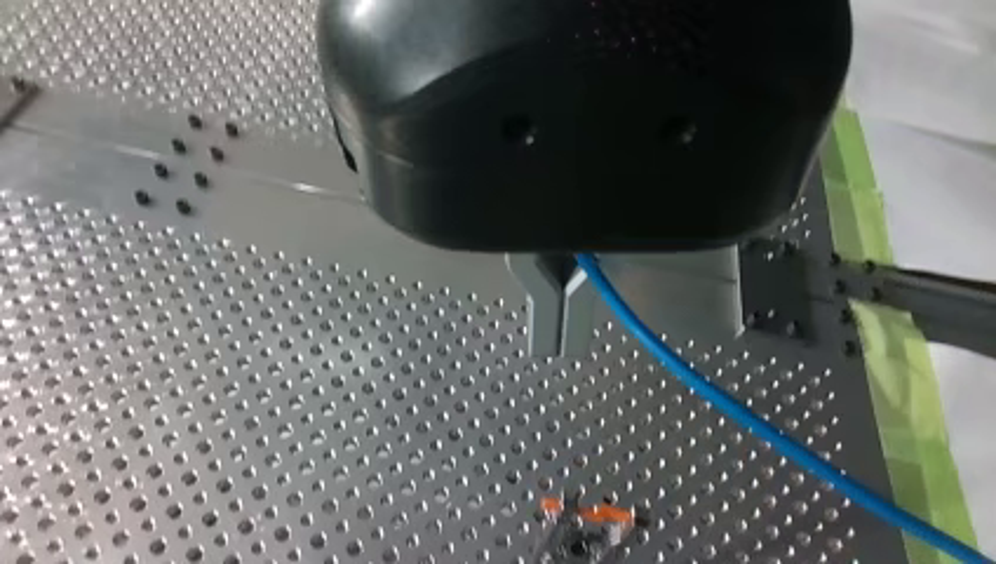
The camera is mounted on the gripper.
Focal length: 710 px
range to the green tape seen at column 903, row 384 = 51.3 centimeters
